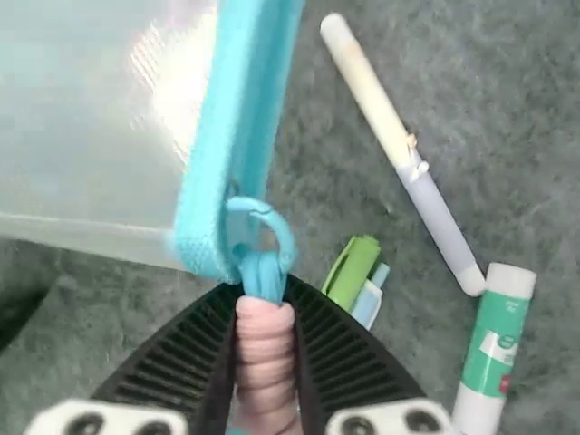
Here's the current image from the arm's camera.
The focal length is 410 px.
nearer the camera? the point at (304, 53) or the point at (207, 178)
point at (207, 178)
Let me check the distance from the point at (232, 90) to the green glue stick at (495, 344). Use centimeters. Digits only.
16.0
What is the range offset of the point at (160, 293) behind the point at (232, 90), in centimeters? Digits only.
8.3
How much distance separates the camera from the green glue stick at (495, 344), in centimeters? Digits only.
18.6
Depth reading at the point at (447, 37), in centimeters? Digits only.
19.0
